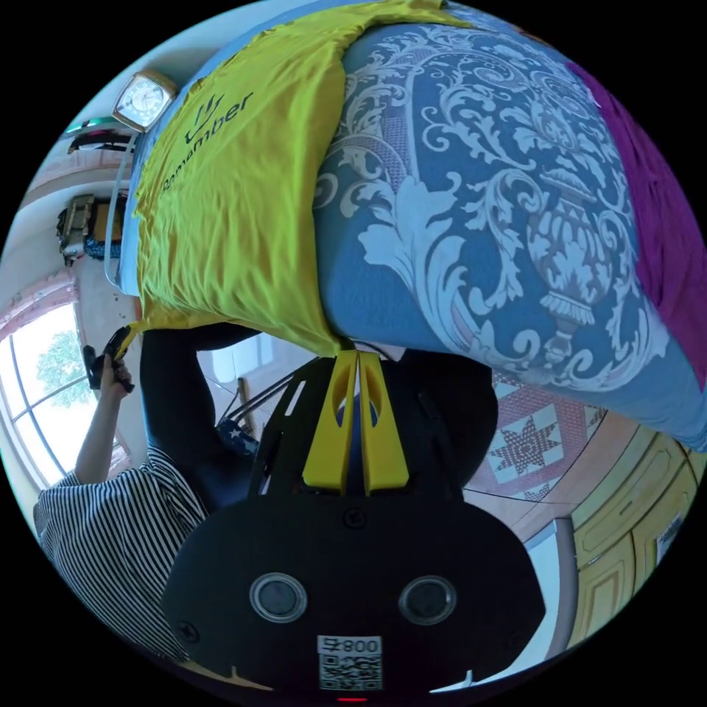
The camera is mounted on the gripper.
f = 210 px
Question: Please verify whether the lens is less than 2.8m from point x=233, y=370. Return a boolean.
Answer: True

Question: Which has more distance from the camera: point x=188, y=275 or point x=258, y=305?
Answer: Point x=188, y=275

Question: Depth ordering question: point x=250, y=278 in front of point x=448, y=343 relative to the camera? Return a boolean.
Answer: False

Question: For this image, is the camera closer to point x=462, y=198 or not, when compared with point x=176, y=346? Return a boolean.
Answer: True

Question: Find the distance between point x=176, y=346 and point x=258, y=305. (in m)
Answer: 0.472m

